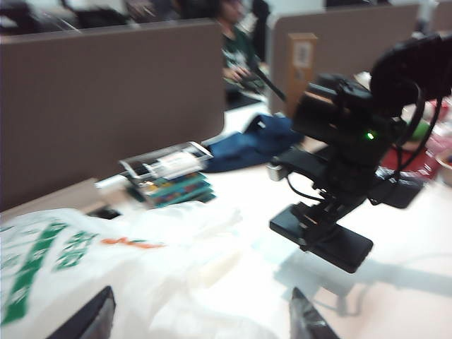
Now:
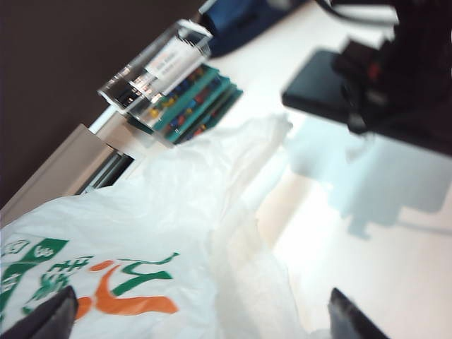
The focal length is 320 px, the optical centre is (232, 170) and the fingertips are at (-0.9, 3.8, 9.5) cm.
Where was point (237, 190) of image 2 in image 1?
[199, 239]
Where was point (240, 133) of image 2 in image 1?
[211, 209]
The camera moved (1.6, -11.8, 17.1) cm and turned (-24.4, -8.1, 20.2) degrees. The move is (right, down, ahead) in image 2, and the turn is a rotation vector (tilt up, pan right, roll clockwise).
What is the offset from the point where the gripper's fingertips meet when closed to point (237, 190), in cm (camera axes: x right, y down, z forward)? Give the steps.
Same point in image 1: (199, 239)
Lens distortion: small
With the camera's turn undone = (199, 239) rotated by (24.4, 8.1, -20.2) degrees = (246, 102)
Shift in y = 102 - 190 = -88 px
Pixels from centre = 102 - 170 = -68 px
Depth = (focal length * move down - pixels from centre * move ahead) / shift = (320 * (-11.8) - (-68) * 17.1) / (-88) = (-3776 - (-1162.8)) / (-88) = -2613.2 / (-88) = 29.7 cm
Right of the camera = (x - centre x) * depth / focal length = (237 - 232) * 29.7 / 320 = 0.5 cm
Down from the camera = (y - centre y) * depth / focal length = (190 - 170) * 29.7 / 320 = 1.9 cm
From the fingertips = (right, down, depth) - fingertips = (0.5, 1.9, 29.7) - (-0.9, 3.8, 9.5) = (1.4, -1.9, 20.2) cm
Between the fingers? no
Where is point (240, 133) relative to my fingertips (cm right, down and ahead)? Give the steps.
Same point in image 1: (211, 209)
Lens distortion: small
With the camera's turn undone = (211, 209) rotated by (24.4, 8.1, -20.2) degrees = (247, 69)
Shift in y = 69 - 133 = -64 px
Pixels from centre = 69 - 170 = -101 px
Depth = (focal length * move down - pixels from centre * move ahead) / shift = (320 * (-11.8) - (-101) * 17.1) / (-64) = (-3776 - (-1727.1)) / (-64) = -2048.9 / (-64) = 32.0 cm
Right of the camera = (x - centre x) * depth / focal length = (240 - 232) * 32.0 / 320 = 0.8 cm
Down from the camera = (y - centre y) * depth / focal length = (133 - 170) * 32.0 / 320 = -3.7 cm
From the fingertips = (right, down, depth) - fingertips = (0.8, -3.7, 32.0) - (-0.9, 3.8, 9.5) = (1.7, -7.5, 22.5) cm
Between the fingers? no
